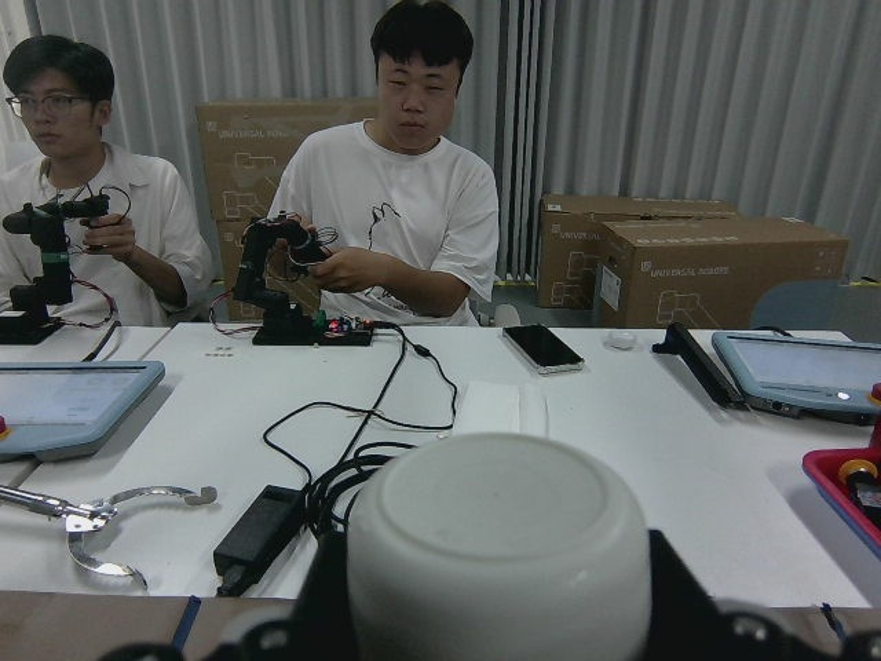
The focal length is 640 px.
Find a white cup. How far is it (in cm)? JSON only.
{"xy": [500, 544], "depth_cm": 11.0}
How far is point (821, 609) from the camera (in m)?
0.483
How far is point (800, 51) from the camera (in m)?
2.971
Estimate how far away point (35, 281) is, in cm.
108.5
